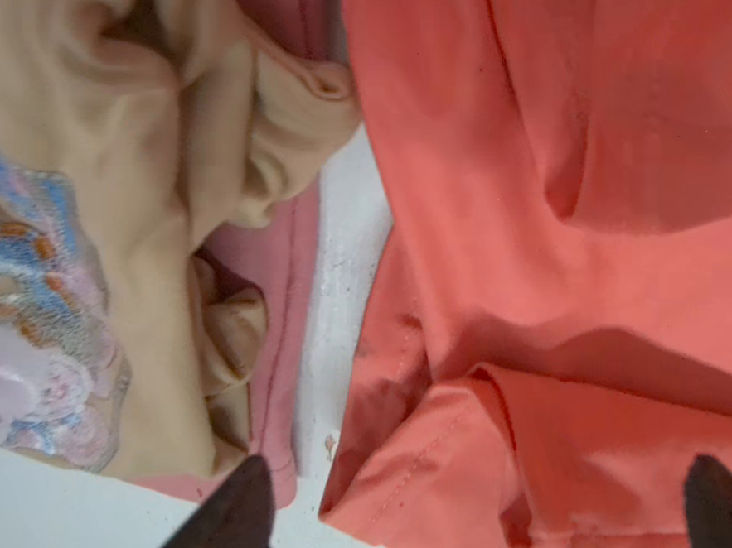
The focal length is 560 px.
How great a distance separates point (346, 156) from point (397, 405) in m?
0.070

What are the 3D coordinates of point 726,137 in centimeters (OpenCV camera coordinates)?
(6.4, -2.2, 8.7)

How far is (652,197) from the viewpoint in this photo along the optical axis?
0.325 ft

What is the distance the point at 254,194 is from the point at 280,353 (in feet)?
0.197

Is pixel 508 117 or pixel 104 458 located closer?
pixel 508 117

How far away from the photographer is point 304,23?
133 mm

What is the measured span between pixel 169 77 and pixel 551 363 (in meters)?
0.112

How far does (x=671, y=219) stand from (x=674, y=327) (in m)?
0.051

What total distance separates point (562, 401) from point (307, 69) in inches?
3.80

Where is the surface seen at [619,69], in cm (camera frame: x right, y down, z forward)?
(4.8, -3.6, 9.5)

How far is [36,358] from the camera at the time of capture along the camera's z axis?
17.6 centimetres

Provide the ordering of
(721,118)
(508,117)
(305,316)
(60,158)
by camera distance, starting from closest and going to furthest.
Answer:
(721,118)
(508,117)
(60,158)
(305,316)

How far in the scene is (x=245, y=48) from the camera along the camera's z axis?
11.7 centimetres

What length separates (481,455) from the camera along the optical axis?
0.161 metres

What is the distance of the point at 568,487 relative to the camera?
0.418 feet

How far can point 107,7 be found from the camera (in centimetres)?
9.7

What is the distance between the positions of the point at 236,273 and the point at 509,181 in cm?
8.8

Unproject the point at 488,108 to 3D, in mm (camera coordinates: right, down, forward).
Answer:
(27, -34, 117)

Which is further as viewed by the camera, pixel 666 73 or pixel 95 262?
pixel 95 262

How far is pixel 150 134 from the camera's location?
4.51 inches

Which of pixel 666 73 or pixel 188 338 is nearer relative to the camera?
pixel 666 73

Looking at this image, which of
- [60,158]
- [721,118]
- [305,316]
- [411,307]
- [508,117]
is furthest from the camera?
[305,316]

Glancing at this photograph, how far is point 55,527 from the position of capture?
11.89 inches
